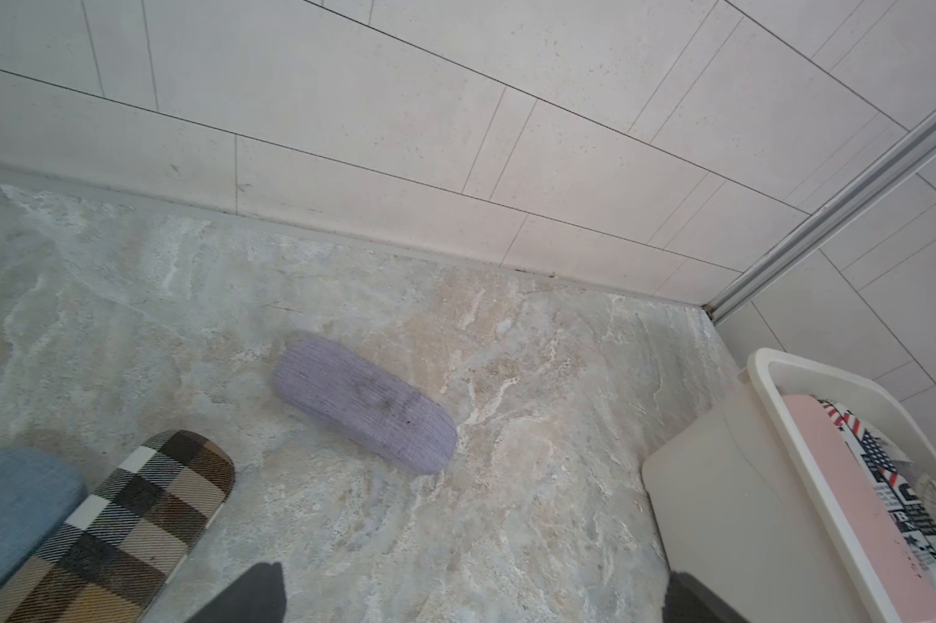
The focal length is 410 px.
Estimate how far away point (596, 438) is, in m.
0.457
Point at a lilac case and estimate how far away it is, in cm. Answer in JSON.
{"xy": [365, 420], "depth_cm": 32.6}
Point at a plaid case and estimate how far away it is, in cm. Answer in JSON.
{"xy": [96, 561], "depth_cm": 21.7}
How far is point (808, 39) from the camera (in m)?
0.428
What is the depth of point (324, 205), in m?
0.469
